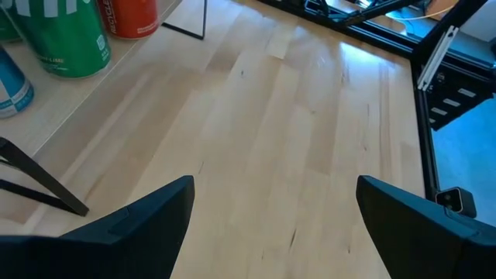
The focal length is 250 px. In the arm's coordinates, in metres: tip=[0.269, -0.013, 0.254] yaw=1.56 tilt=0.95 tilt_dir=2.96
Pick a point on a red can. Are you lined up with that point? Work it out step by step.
Red can: pixel (129, 15)
Going straight down, the gripper lands at: (211, 264)
Offset right in the picture ≈ -0.122 m
Offset up in the picture ≈ 0.207 m
Picture right, in the arm's axes = (cos(yaw), sin(yaw)) = (cos(1.56), sin(1.56)) = (0.011, 1.000)
Picture up, in the arm's axes = (-sin(yaw), cos(yaw)) = (-1.000, 0.011)
Move = offset right * picture right + offset up * picture up = -0.122 * (0.011, 1.000) + 0.207 * (-1.000, 0.011) = (-0.208, -0.120) m
Target = tip + move = (0.269, -0.013) + (-0.208, -0.120) = (0.061, -0.133) m
Length of the move = sqrt((-0.208)^2 + (-0.120)^2) = 0.240 m
Lined up (within 0.02 m)? 0.240 >= 0.02, so no
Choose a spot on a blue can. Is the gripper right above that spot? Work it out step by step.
Blue can: pixel (16, 87)
Going straight down, the gripper lands at: (211, 264)
Offset right in the picture ≈ -0.191 m
Offset up in the picture ≈ 0.108 m
Picture right, in the arm's axes = (cos(yaw), sin(yaw)) = (cos(1.56), sin(1.56)) = (0.011, 1.000)
Picture up, in the arm's axes = (-sin(yaw), cos(yaw)) = (-1.000, 0.011)
Move = offset right * picture right + offset up * picture up = -0.191 * (0.011, 1.000) + 0.108 * (-1.000, 0.011) = (-0.110, -0.190) m
Target = tip + move = (0.269, -0.013) + (-0.110, -0.190) = (0.159, -0.203) m
Length of the move = sqrt((-0.110)^2 + (-0.190)^2) = 0.220 m
Lined up (within 0.02 m)? 0.220 >= 0.02, so no
